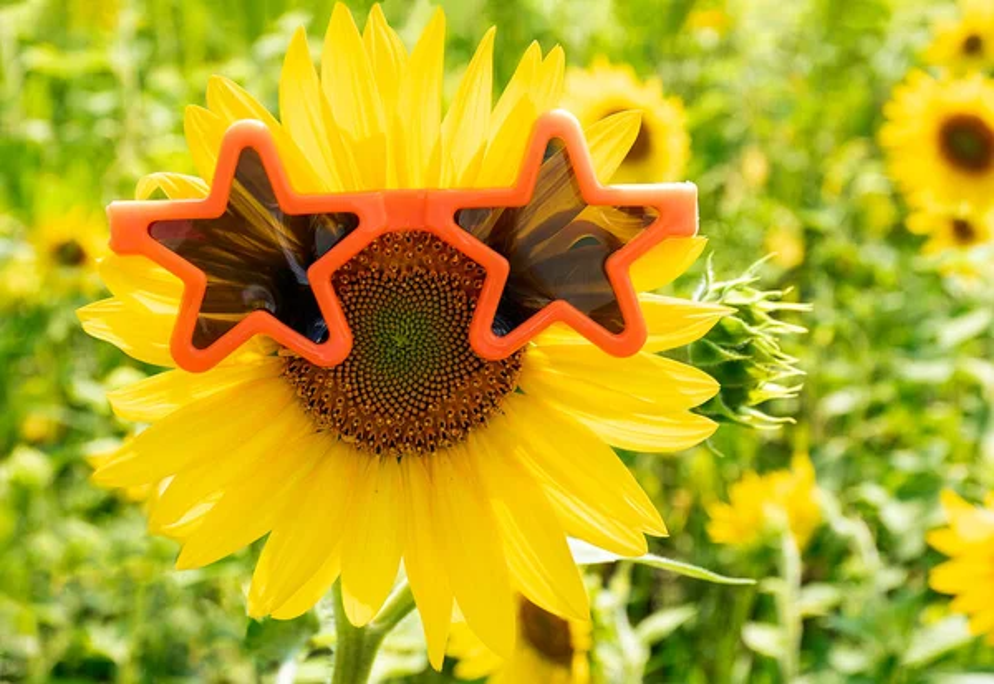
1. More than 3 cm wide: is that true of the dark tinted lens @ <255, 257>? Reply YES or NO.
YES
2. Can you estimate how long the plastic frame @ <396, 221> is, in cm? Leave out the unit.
14.1
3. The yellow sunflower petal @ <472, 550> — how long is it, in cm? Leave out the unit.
5.5
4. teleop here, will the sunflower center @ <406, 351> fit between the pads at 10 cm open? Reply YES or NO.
YES
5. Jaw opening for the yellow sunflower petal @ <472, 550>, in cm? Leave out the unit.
1.5
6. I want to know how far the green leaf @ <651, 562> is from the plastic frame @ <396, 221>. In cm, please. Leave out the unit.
10.5
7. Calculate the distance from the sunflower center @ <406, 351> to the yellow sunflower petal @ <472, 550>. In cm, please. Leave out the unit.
5.9
